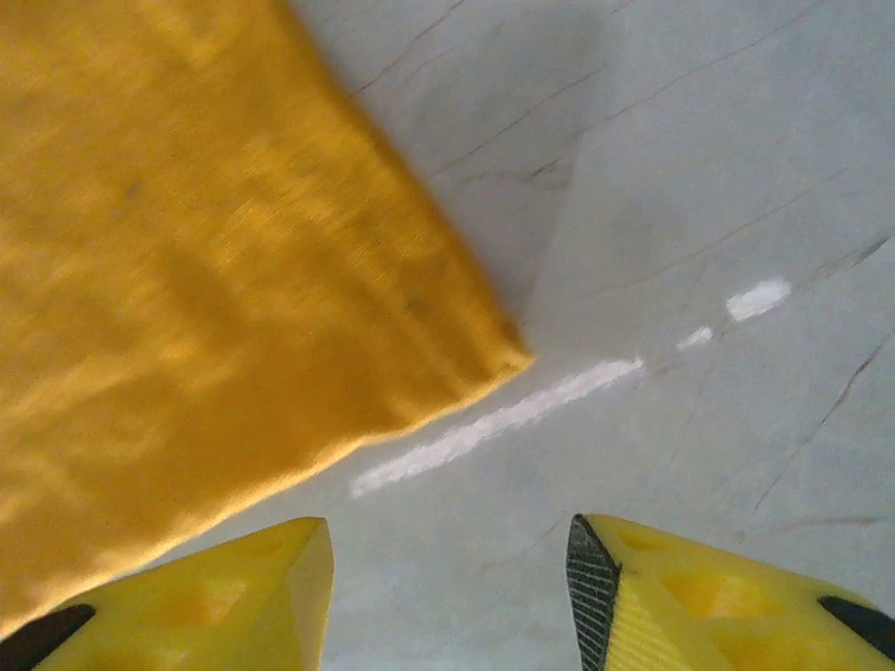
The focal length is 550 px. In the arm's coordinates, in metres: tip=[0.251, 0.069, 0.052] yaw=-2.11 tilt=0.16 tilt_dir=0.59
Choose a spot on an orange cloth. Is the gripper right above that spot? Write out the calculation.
Orange cloth: pixel (241, 299)
Where the gripper would land: (473, 415)
Error right in the image ≈ -0.053 m
Error up in the image ≈ 0.029 m
Image right, in the arm's axes = (cos(yaw), sin(yaw)) = (cos(-2.11), sin(-2.11)) = (-0.513, -0.858)
Image up, in the arm's axes = (-sin(yaw), cos(yaw)) = (0.858, -0.513)
Move = error right × image right + error up × image up = -0.053 × (-0.513, -0.858) + 0.029 × (0.858, -0.513) = (0.052, 0.031) m
Goal = tip + move = (0.251, 0.069) + (0.052, 0.031) = (0.303, 0.100) m
Distance to move = √(0.052² + 0.031²) = 0.061 m
Lined up (within 0.02 m)? 0.061 ≥ 0.02, so no
